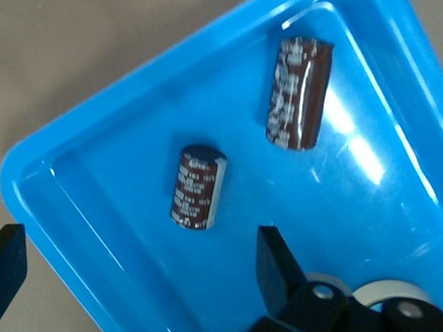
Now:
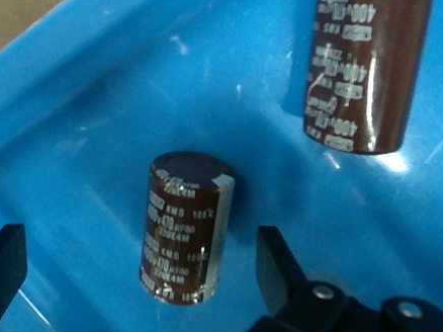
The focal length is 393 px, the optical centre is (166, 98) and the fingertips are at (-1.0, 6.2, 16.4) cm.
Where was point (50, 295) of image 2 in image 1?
[108, 226]
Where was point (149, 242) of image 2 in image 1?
[177, 193]
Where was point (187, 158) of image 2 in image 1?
[201, 148]
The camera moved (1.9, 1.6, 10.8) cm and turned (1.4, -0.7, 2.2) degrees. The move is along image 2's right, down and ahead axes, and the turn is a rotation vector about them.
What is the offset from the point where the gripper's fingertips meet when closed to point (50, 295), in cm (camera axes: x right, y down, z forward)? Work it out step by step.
Same point in image 1: (108, 226)
Lens distortion: small
With the camera's turn undone = (108, 226) rotated by (-1.4, 0.7, -2.2) degrees = (118, 239)
Shift in x = 118 − 50 = 68 px
Pixels from centre = 118 − 166 = -48 px
Depth = (focal length × move right − pixels from centre × move ahead) / shift = (393 × 1.9 − (-48) × 10.8) / 68 = (746.7 − (-518.4)) / 68 = 1265.1 / 68 = 18.6 cm
Right of the camera = (x − centre x) × depth / focal length = (50 − 166) × 18.6 / 393 = -5.5 cm
Down from the camera = (y − centre y) × depth / focal length = (295 − 98) × 18.6 / 393 = 9.3 cm
Offset = (right, down, depth) − fingertips = (-5.5, 9.3, 18.6) − (-1.0, 6.2, 16.4) = (-4.5, 3.1, 2.2) cm
Is that point where the fingertips would close? no
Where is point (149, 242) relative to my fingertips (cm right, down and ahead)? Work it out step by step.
Same point in image 1: (177, 193)
Lens distortion: small
With the camera's turn undone = (177, 193) rotated by (-1.4, 0.7, -2.2) degrees = (186, 203)
Shift in y = 203 − 242 = -39 px
Pixels from centre = 203 − 98 = 105 px
Depth = (focal length × move down − pixels from centre × move ahead) / shift = (393 × 1.6 − 105 × 10.8) / (-39) = (628.8 − 1134) / (-39) = -505.2 / (-39) = 13.0 cm
Right of the camera = (x − centre x) × depth / focal length = (149 − 166) × 13.0 / 393 = -0.6 cm
Down from the camera = (y − centre y) × depth / focal length = (242 − 98) × 13.0 / 393 = 4.8 cm
Offset = (right, down, depth) − fingertips = (-0.6, 4.8, 13.0) − (-1.0, 6.2, 16.4) = (0.4, -1.4, -3.4) cm
Is that point where the fingertips would close? no
